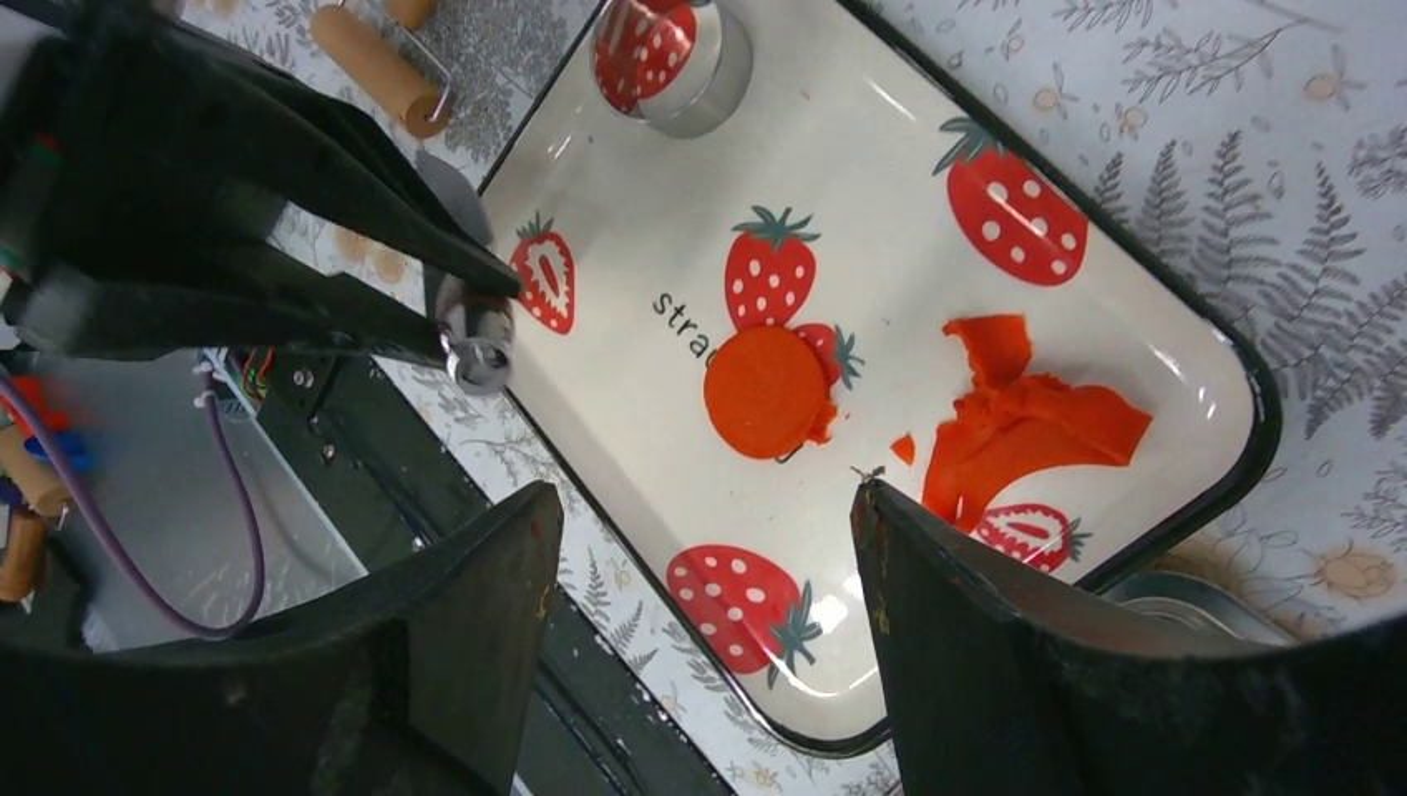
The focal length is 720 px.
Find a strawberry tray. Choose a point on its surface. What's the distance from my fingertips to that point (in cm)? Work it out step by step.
Where the fingertips would meet: at (706, 494), depth ≈ 14.9 cm
Strawberry tray: at (842, 223), depth ≈ 32.7 cm
Forward = object depth − fingertip depth = 32.7 − 14.9 = 17.8 cm
Right of the fingertips ≈ 6.1 cm
Down from the fingertips ≈ -10.2 cm
Distance = √(forward² + right² + down²) = √(17.8² + 6.1² + (-10.2)²) = 21.4 cm
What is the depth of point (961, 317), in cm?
30.6
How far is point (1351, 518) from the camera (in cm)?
25.5
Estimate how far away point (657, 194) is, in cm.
36.8
